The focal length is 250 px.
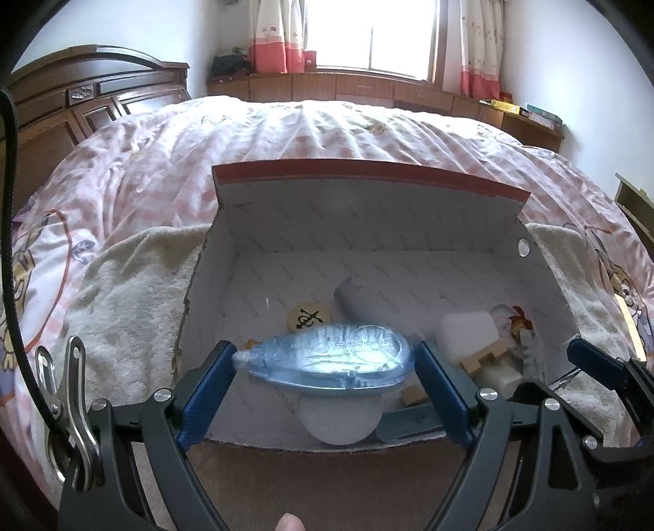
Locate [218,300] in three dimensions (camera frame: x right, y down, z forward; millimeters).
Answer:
(-83, 18, 177)

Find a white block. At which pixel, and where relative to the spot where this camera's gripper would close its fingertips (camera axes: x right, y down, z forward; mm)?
(466, 331), offset (98, 5, 25)

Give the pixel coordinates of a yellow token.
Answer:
(309, 321)

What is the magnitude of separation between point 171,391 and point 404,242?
21.4 centimetres

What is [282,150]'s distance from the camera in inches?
13.84

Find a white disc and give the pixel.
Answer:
(339, 421)

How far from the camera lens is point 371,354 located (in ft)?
0.337

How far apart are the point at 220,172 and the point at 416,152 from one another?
0.339m

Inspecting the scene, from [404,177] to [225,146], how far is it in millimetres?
356

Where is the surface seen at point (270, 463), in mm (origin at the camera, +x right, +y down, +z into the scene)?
(-34, 113, 117)

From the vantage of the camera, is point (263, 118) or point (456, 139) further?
point (263, 118)

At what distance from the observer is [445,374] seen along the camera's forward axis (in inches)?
3.23

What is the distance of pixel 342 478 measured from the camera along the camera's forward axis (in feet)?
0.373

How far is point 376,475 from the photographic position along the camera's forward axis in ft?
0.377

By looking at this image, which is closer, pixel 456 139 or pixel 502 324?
pixel 502 324

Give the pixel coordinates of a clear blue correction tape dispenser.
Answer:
[339,351]

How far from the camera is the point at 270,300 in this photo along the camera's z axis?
193mm

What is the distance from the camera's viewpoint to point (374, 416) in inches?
4.08

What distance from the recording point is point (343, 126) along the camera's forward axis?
403 millimetres

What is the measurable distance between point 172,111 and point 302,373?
2.877 feet

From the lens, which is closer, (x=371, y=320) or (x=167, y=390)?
(x=167, y=390)

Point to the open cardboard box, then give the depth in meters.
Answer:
(368,204), 0.192 meters
